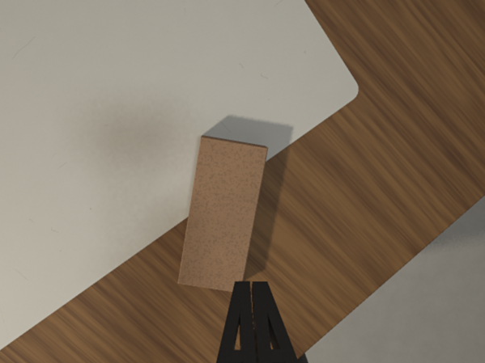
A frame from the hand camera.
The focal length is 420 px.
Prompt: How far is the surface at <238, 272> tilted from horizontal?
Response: 0°

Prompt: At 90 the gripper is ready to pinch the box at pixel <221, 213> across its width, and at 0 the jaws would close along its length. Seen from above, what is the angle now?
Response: 81°

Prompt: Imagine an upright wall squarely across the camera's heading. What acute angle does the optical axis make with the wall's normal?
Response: 80°

